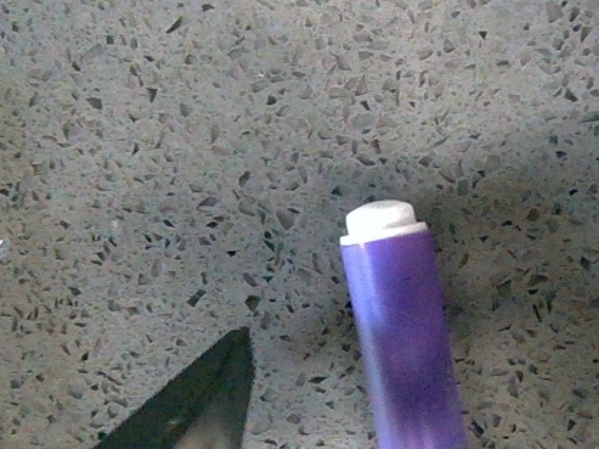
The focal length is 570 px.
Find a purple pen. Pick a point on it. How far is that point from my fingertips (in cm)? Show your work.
Where the fingertips would meet: pixel (433, 354), depth ≈ 10.2 cm
Purple pen: pixel (407, 385), depth ≈ 9.6 cm
Forward = object depth − fingertip depth = 9.6 − 10.2 = -0.6 cm
Right of the fingertips ≈ -0.5 cm
Down from the fingertips ≈ 0.4 cm
Distance = √(forward² + right² + down²) = √((-0.6)² + (-0.5)² + 0.4²) = 0.9 cm
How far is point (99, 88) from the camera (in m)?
0.111
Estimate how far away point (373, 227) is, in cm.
9.5
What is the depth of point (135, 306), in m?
0.111
